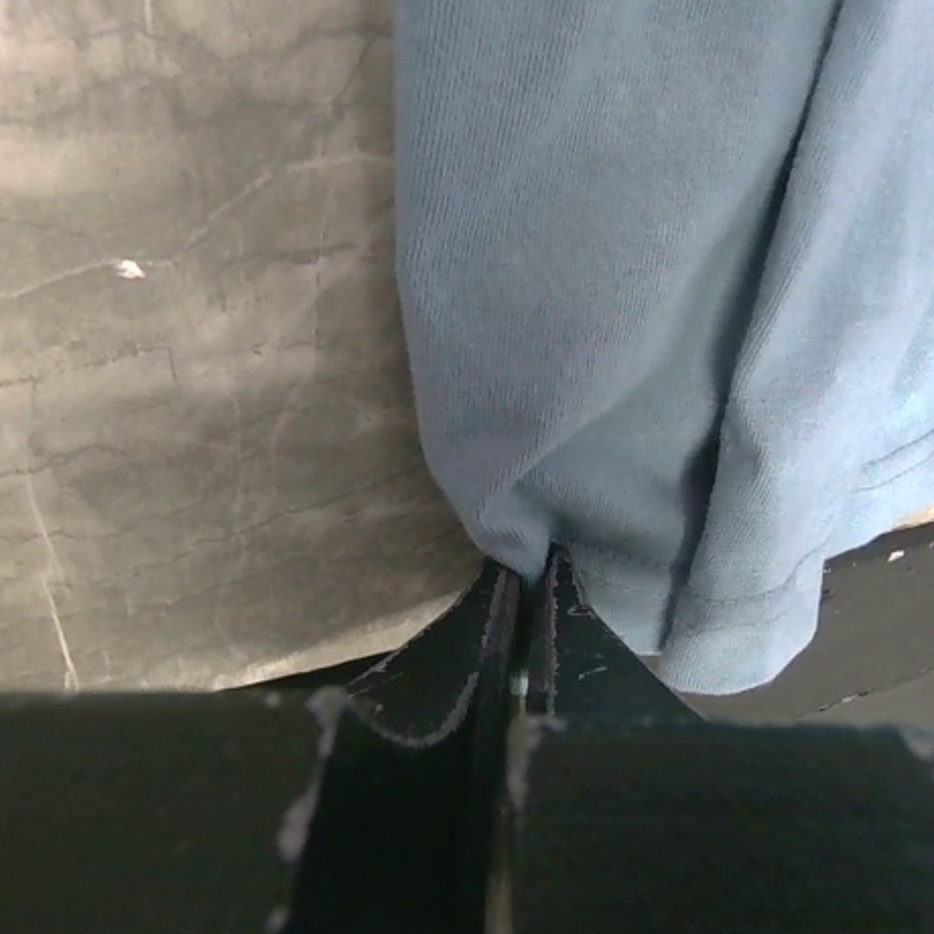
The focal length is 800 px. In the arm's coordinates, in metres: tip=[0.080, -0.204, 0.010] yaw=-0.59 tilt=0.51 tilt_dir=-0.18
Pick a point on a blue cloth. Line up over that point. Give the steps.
Blue cloth: pixel (780, 262)
Going straight down, the gripper lands at: (527, 547)
Gap right in the image ≈ 0.041 m
Gap up in the image ≈ 0.053 m
Image right, in the arm's axes = (cos(yaw), sin(yaw)) = (cos(-0.59), sin(-0.59)) = (0.831, -0.556)
Image up, in the arm's axes = (-sin(yaw), cos(yaw)) = (0.556, 0.831)
Move = gap right × image right + gap up × image up = 0.041 × (0.831, -0.556) + 0.053 × (0.556, 0.831) = (0.064, 0.021) m
Target = tip + move = (0.080, -0.204) + (0.064, 0.021) = (0.144, -0.183) m
Length of the move = √(0.064² + 0.021²) = 0.067 m
Lined up already (within 0.02 m)? 0.067 ≥ 0.02, so no
